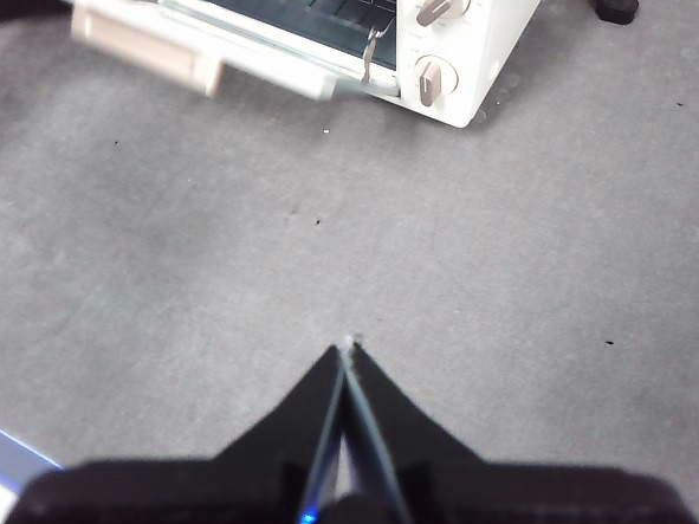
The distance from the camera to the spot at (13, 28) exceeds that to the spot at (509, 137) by 9.9 cm.
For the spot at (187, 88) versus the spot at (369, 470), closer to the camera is the spot at (369, 470).
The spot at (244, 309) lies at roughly 43.0 cm from the camera.
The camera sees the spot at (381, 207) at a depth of 46.1 cm.
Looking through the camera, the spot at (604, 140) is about 47.4 cm away.
